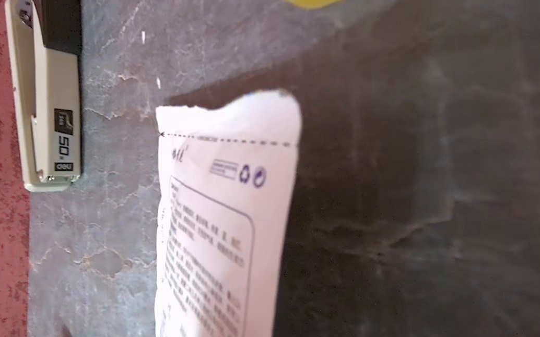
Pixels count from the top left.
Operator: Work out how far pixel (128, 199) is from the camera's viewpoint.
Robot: 0.189 metres
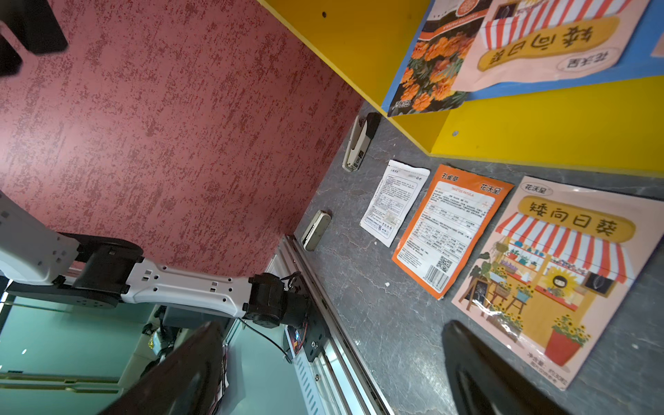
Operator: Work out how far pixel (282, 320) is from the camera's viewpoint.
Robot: 0.486 metres
